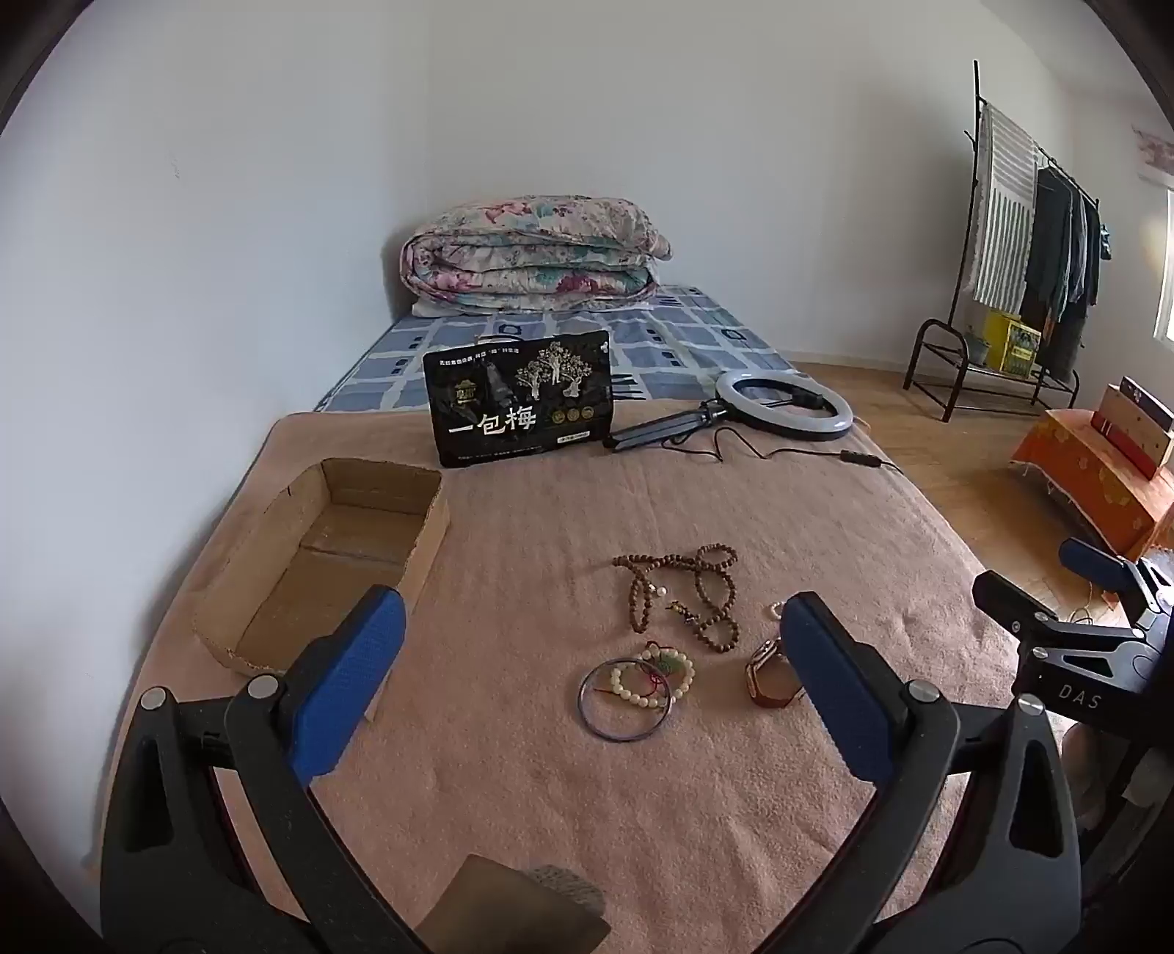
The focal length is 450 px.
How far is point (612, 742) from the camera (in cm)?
28.2
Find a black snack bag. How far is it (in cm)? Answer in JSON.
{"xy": [521, 396], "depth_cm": 55.9}
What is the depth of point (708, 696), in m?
0.315
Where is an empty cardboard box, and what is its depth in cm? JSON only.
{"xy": [330, 557], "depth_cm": 40.6}
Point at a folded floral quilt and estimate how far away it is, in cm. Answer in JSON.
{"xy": [535, 253], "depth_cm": 112.9}
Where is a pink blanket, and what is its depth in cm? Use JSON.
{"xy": [587, 807], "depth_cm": 24.0}
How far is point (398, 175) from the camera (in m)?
1.056
